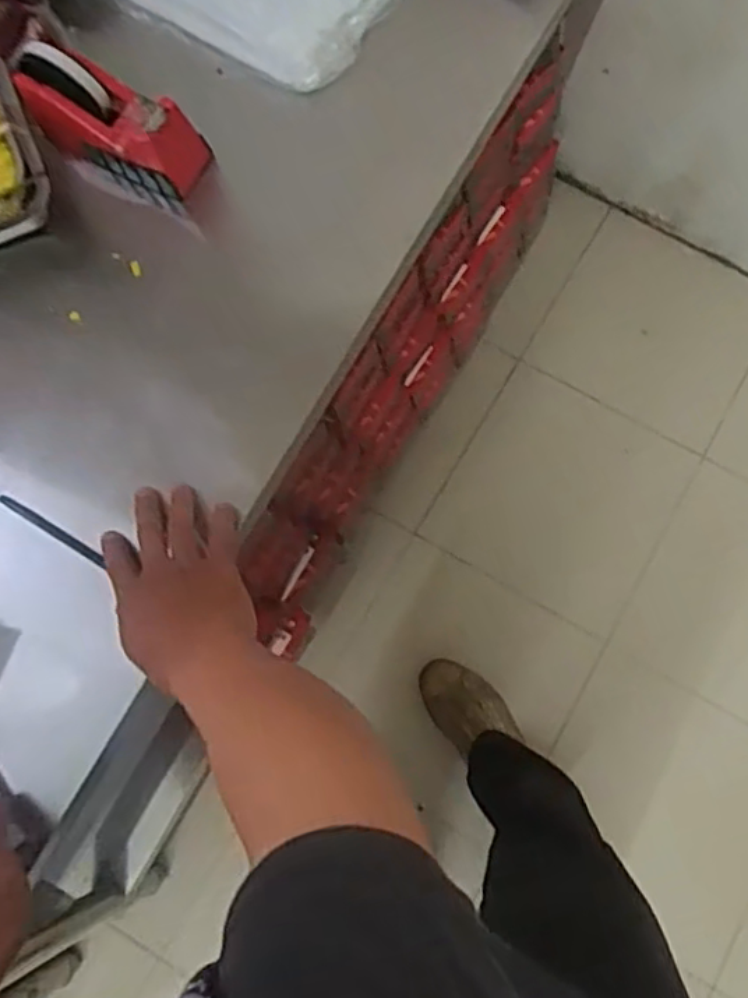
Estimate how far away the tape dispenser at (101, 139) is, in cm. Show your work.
Edges: (11, 69), (209, 169)
Real size: about 21.0 cm
Apparent size = sqrt((209 - 11)^2 + (169 - 69)^2) = 222 px
Focal length: about 820 px
Distance = focal length * real size / apparent size = 820 * 21.0 / 222 = 77.6 cm
